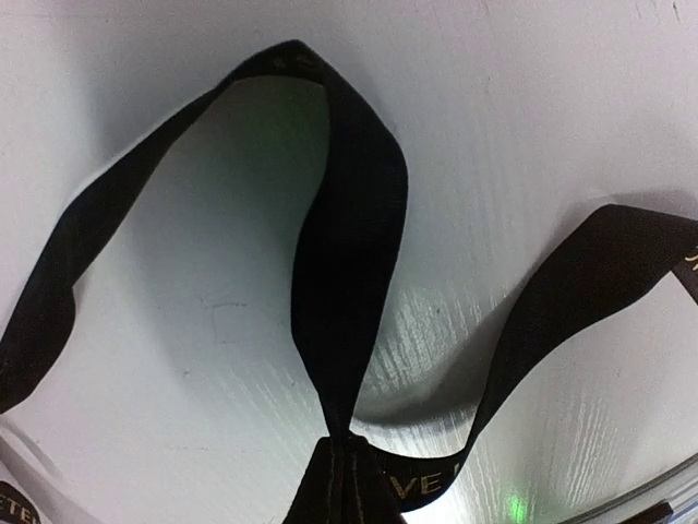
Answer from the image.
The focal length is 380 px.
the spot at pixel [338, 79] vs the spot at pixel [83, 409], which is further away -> the spot at pixel [83, 409]
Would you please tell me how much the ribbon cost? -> I can't tell from the photo.
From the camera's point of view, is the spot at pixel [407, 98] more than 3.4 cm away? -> yes
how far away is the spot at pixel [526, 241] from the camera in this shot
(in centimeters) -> 8.8 cm
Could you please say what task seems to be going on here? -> Gripping or moving a ribbon.
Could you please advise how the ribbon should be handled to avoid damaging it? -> Hold it gently and move it slowly so that it doesn't crease, snag or tangle.
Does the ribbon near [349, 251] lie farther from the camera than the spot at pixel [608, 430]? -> no
